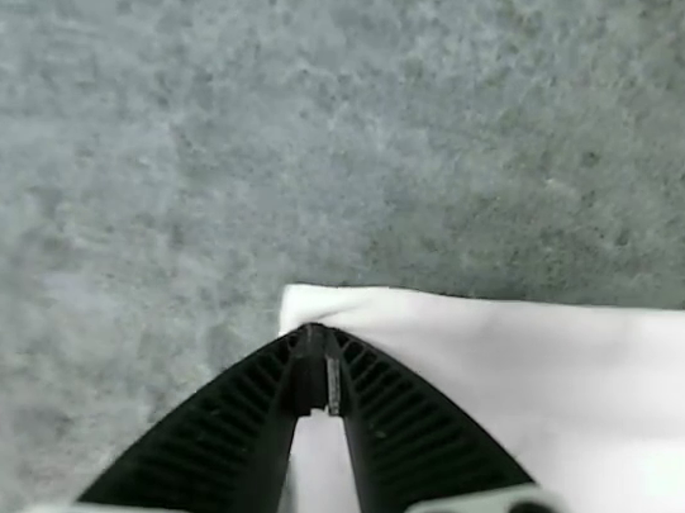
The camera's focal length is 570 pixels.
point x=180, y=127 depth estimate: 0.105 meters
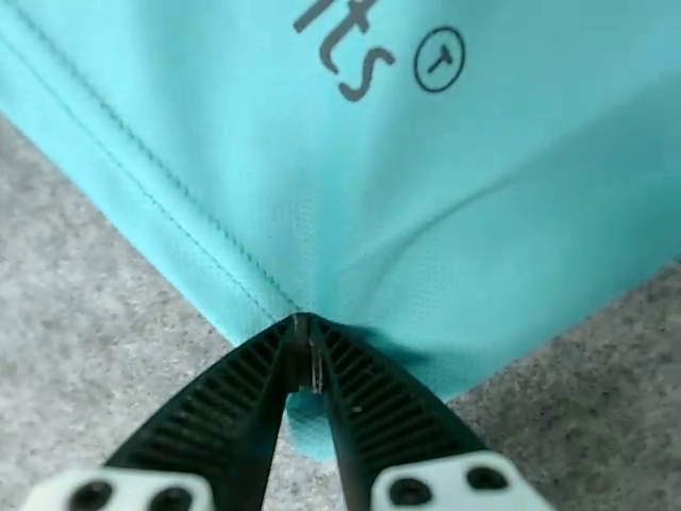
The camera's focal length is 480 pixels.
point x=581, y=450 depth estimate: 0.141 meters
